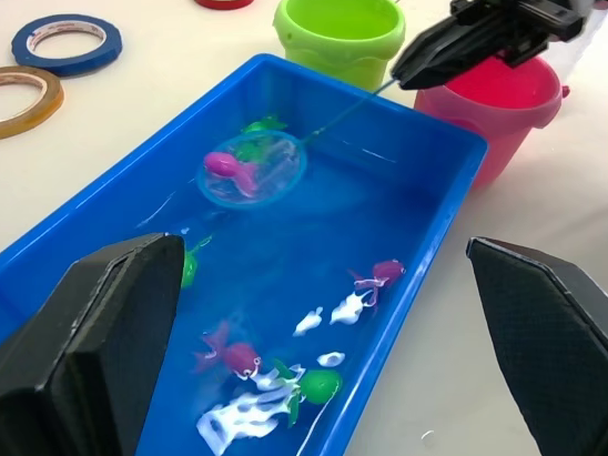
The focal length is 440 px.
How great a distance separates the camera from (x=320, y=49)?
1.160 ft

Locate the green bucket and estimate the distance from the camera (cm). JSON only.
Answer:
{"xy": [337, 27], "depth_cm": 43.5}

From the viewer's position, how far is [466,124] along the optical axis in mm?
310

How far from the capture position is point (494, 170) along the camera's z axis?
1.171 ft

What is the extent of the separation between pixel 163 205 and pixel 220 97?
0.09 meters

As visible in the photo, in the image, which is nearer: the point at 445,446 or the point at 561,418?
the point at 561,418

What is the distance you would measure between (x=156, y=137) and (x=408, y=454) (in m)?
0.24

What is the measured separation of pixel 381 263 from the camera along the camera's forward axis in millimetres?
296

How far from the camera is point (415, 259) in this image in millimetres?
234

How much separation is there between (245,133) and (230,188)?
2.57 inches

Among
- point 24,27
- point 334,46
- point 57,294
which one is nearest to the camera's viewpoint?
point 57,294

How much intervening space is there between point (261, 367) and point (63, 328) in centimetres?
20.0

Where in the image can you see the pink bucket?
(497, 108)

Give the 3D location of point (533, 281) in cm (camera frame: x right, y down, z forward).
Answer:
(3.9, 0.9, 7.4)

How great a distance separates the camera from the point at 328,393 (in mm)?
235

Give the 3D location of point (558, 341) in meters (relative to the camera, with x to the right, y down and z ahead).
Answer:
(0.040, 0.018, 0.067)

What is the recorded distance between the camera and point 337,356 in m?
0.26

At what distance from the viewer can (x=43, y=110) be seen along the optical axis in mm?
408

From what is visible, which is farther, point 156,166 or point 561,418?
point 156,166
